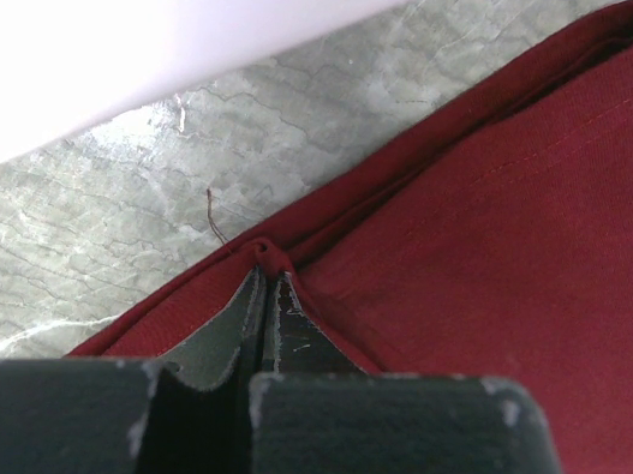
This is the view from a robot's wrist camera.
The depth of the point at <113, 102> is 12.1 centimeters.
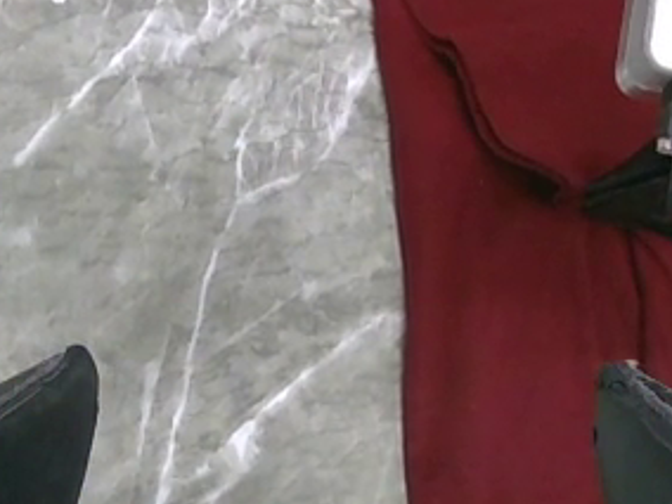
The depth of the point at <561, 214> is 43.5 centimeters.
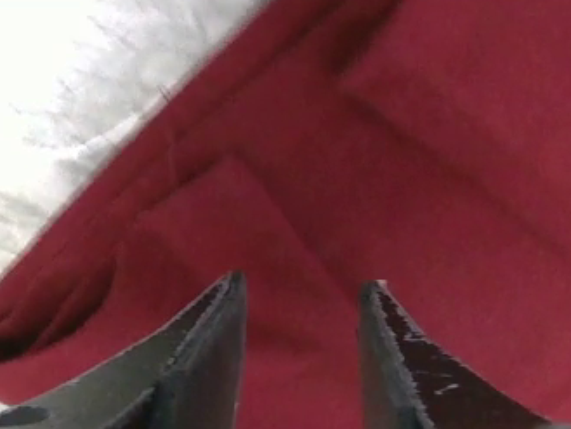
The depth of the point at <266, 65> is 16.0 centimeters.
